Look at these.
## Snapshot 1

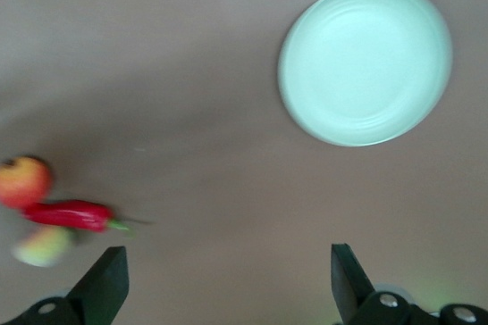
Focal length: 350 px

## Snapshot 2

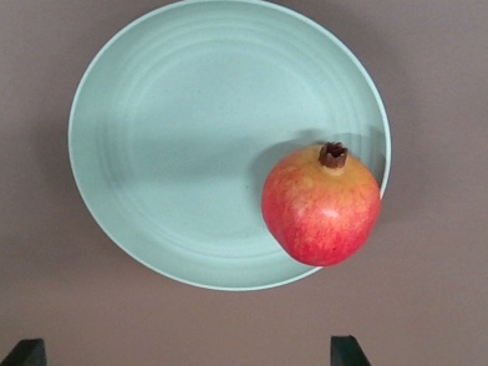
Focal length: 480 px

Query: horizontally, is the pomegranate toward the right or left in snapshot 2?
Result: right
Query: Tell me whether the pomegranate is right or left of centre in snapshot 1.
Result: left
